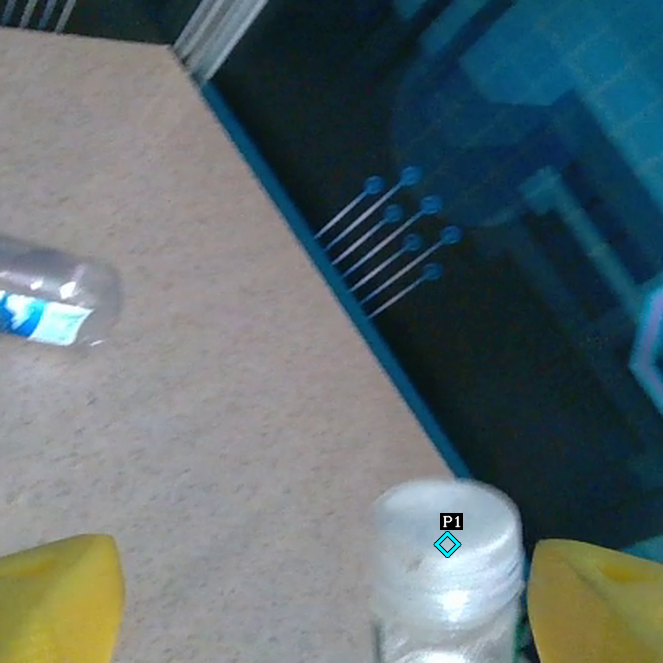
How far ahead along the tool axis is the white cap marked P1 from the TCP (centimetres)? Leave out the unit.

4.8

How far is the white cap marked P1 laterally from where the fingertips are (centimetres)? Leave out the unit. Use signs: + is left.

-3.1

